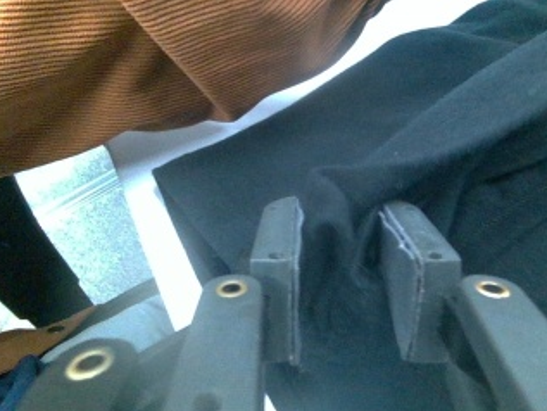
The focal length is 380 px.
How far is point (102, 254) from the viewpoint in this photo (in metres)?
1.124

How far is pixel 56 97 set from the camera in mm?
137

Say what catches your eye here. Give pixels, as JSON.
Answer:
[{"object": "dark cloth", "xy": [544, 128]}]

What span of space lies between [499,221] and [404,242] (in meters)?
0.074

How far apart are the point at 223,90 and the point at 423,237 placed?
0.097m

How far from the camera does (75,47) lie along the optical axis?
0.402 feet

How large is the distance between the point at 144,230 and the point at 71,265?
1.079m

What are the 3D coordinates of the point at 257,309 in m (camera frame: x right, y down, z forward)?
(-0.002, 0.018, 0.065)

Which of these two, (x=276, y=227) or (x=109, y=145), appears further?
(x=109, y=145)

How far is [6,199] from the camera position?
32.6 cm

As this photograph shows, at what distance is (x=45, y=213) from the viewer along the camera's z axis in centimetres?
128.6

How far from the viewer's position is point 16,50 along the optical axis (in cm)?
11.8

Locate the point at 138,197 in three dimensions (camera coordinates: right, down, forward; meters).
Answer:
(-0.070, -0.004, 0.203)

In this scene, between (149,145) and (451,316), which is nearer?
(451,316)

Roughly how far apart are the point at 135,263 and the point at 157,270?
3.204 ft

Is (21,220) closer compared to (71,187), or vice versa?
(21,220)

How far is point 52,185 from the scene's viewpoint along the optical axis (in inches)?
53.87

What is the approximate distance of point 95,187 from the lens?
131.4 centimetres
